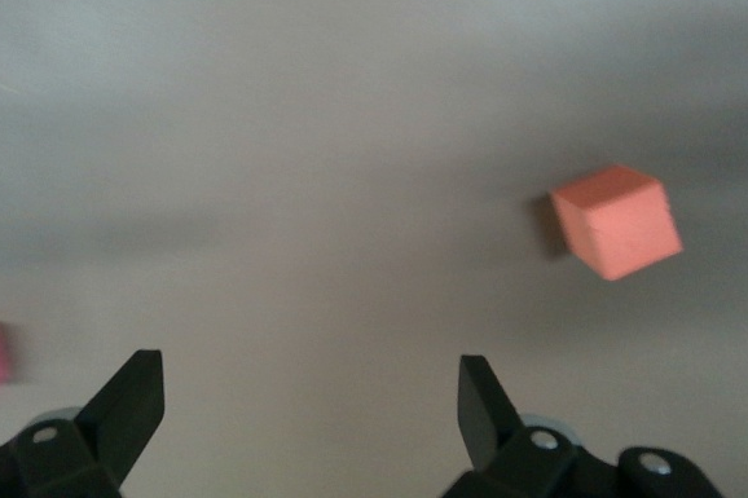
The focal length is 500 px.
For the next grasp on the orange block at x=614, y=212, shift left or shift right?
From what I can see, right.
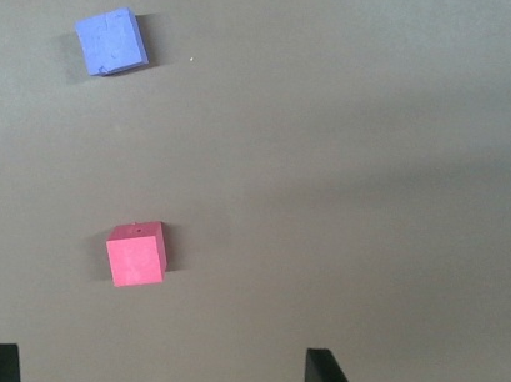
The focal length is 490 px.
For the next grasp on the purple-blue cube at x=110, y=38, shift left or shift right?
From what I can see, left.
